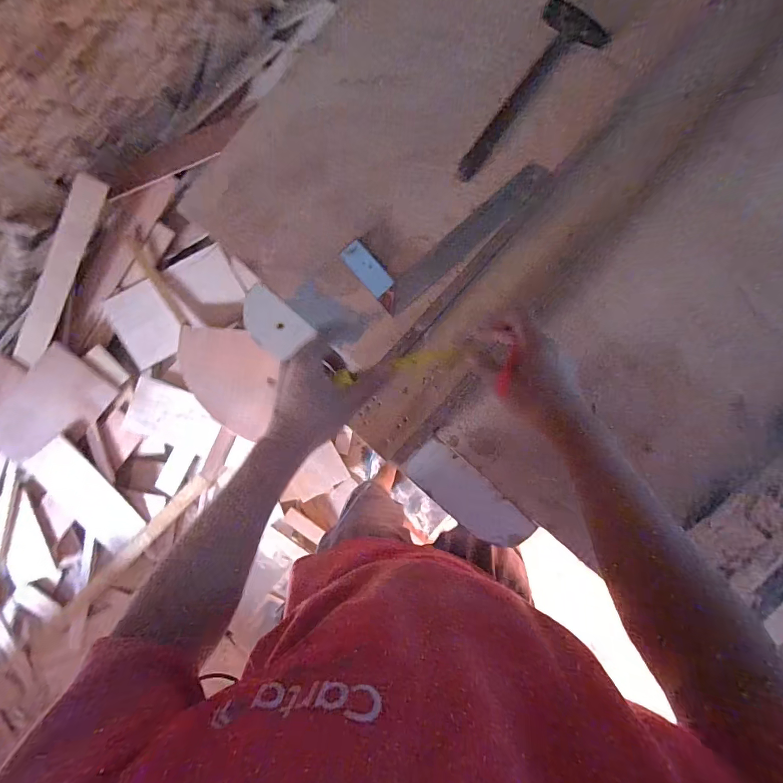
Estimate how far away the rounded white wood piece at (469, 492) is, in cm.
57.7
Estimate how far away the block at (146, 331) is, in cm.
134.0
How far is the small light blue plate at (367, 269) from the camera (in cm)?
58.2
